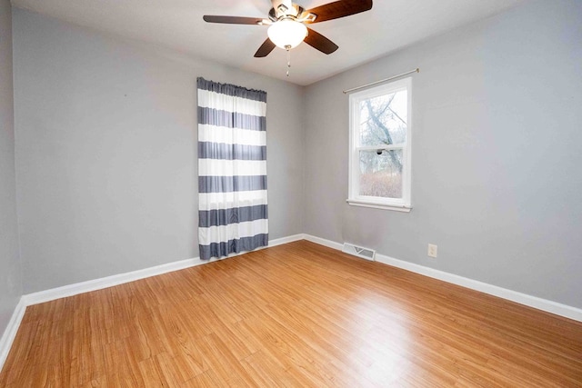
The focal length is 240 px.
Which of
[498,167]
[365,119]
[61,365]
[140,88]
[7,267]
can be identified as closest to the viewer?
[61,365]

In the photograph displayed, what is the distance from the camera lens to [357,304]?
84.7 inches

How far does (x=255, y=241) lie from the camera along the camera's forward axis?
11.8ft

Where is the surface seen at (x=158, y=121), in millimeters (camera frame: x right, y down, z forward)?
(-1513, -832, 2766)

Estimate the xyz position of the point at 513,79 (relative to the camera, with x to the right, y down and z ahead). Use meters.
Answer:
(1.96, -1.01, 2.13)

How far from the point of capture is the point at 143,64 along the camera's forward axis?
8.70ft

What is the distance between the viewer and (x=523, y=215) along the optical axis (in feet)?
7.00

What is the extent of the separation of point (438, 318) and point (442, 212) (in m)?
1.13

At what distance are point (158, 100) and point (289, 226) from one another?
8.45ft

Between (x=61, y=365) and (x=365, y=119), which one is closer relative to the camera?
(x=61, y=365)

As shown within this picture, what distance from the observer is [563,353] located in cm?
157

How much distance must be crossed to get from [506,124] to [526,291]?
4.91 ft

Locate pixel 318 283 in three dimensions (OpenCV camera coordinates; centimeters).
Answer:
(29, 95, 256)

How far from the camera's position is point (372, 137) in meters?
3.27

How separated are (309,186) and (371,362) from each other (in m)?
2.91

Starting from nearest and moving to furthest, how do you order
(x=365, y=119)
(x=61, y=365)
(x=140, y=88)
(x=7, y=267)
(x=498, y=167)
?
(x=61, y=365), (x=7, y=267), (x=498, y=167), (x=140, y=88), (x=365, y=119)

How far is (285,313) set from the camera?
2035 millimetres

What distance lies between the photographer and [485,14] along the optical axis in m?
2.19

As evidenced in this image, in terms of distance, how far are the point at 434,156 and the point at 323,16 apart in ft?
5.96

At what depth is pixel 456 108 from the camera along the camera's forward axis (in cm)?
246

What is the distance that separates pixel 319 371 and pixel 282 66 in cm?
336

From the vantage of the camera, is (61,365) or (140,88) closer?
(61,365)

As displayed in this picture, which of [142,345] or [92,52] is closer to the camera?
[142,345]
